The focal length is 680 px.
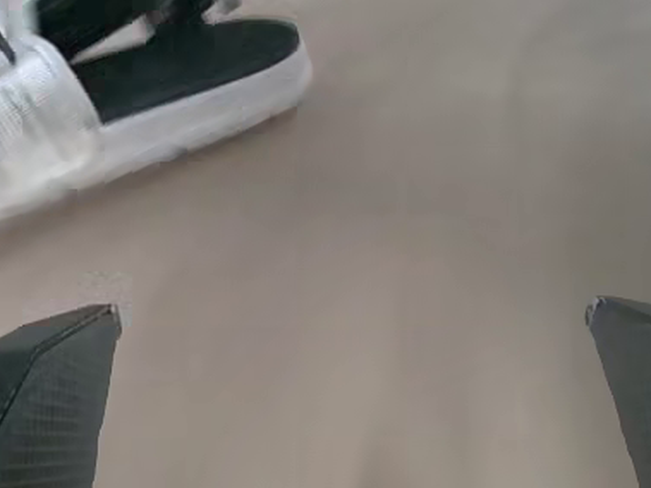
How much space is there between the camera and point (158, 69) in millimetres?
254

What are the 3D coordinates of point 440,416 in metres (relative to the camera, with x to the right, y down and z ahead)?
(0.029, 0.043, 0.165)

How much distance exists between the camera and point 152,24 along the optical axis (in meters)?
0.26

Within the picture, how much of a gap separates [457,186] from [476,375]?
81 millimetres

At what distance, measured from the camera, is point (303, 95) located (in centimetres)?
29.9

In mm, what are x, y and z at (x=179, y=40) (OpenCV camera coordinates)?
(-57, -79, 267)

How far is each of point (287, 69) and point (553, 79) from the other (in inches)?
4.09

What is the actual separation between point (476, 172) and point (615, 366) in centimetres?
14.6

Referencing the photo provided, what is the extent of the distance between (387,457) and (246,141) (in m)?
0.16

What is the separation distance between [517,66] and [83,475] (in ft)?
0.82

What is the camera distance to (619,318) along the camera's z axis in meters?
0.10

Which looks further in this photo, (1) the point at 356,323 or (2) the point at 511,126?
(2) the point at 511,126

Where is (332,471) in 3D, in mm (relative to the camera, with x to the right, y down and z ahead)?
(2, 55, 158)

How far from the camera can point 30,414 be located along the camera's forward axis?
0.219 ft

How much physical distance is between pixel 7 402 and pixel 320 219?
17.8 cm

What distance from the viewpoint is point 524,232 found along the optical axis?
0.21 metres

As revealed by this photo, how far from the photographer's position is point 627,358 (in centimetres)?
9.2

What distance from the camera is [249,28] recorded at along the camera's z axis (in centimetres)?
27.4

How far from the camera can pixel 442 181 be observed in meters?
0.24
